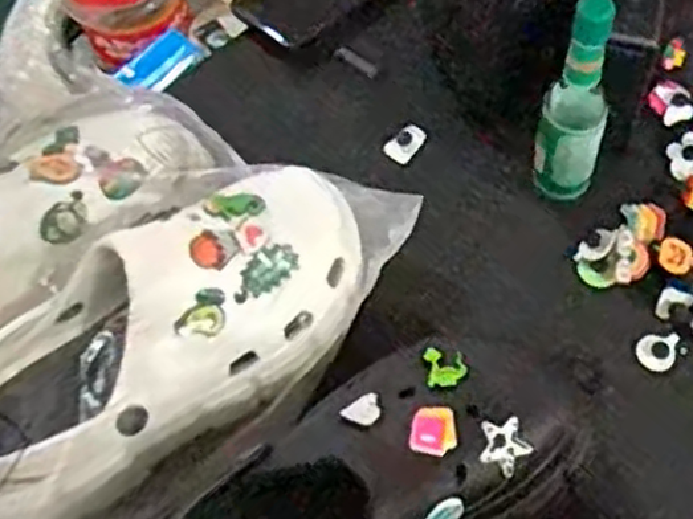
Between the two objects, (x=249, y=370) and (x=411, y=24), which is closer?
(x=249, y=370)

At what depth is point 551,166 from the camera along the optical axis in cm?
56.3

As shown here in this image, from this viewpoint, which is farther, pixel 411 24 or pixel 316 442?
pixel 411 24

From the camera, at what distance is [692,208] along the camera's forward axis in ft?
1.94

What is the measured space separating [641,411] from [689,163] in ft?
0.59

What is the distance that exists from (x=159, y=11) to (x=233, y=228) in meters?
0.29

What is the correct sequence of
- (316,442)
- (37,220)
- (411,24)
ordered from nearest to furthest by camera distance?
(316,442) → (37,220) → (411,24)

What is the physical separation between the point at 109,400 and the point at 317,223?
147 millimetres

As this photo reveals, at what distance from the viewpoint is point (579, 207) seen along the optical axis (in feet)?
1.99

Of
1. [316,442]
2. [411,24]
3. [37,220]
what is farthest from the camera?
[411,24]

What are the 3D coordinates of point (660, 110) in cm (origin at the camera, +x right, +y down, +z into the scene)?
(22.7, -10.7, 62.6)

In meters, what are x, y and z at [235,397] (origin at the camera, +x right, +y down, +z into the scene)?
(-0.060, 0.076, 0.534)

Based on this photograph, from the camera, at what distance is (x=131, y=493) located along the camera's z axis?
54.7 centimetres

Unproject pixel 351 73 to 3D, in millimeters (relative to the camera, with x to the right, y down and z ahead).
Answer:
(4, -143, 686)

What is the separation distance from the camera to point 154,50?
712 millimetres

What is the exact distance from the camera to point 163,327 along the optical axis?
506 millimetres

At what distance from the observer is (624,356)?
1.847ft

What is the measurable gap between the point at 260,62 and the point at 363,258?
0.21m

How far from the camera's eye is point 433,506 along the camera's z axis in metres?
0.44

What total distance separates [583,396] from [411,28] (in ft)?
1.01

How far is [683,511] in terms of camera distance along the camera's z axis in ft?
1.69

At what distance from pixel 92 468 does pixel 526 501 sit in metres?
0.23
